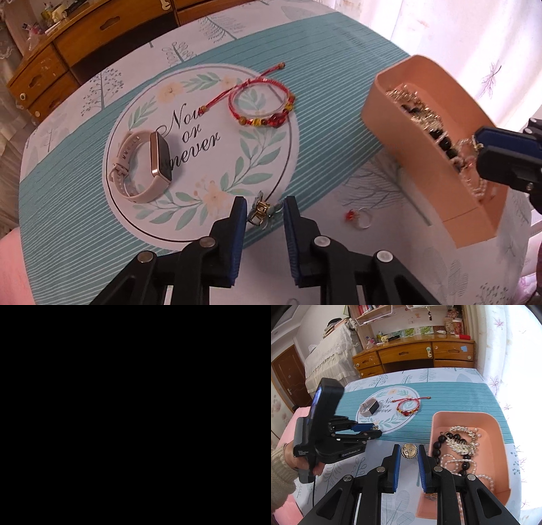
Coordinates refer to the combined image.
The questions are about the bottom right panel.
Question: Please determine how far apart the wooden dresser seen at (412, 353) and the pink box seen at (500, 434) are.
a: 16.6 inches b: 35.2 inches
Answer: b

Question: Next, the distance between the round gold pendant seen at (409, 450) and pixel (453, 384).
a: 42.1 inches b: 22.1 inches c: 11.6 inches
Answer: c

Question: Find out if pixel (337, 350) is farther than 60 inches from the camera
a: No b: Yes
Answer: a

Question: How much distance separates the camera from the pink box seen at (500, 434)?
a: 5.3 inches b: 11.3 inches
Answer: a

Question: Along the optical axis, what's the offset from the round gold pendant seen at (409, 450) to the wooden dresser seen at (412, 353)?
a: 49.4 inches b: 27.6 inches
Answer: b

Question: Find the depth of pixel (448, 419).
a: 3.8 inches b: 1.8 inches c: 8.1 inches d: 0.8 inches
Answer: c

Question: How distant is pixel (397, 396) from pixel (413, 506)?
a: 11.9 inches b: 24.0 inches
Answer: a

